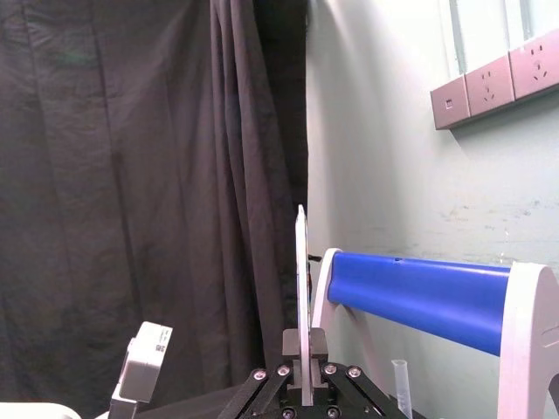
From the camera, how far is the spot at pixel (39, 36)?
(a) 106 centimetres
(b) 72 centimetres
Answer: a
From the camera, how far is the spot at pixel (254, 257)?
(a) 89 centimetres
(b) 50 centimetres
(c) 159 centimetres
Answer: a
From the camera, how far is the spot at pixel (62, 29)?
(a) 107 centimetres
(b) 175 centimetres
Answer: a
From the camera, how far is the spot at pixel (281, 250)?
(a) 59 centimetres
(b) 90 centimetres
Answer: b
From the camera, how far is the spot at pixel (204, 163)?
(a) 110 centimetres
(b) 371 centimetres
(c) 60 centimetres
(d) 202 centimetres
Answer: a
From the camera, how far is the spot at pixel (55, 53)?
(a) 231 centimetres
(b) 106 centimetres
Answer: b
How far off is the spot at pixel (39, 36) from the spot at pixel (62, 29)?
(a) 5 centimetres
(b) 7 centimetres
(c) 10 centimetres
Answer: b
